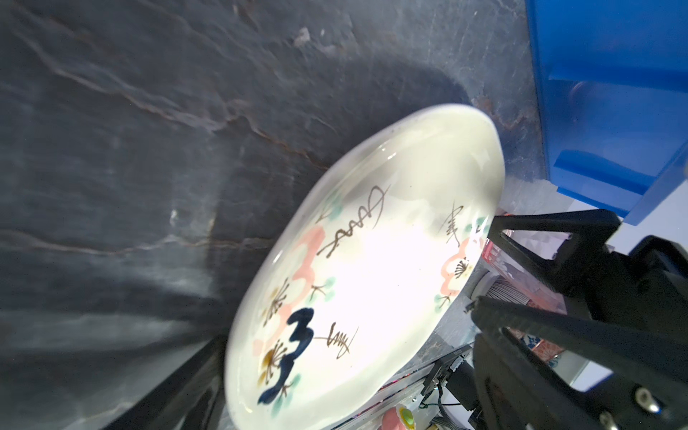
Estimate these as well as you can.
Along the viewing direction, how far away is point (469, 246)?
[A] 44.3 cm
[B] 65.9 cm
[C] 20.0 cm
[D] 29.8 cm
C
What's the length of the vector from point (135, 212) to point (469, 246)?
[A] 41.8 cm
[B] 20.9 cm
B
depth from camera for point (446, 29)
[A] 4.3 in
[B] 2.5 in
A
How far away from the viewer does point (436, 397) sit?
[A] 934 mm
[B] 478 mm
B
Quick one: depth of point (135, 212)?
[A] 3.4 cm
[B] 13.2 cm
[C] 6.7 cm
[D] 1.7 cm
C
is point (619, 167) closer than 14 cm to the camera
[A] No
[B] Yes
A
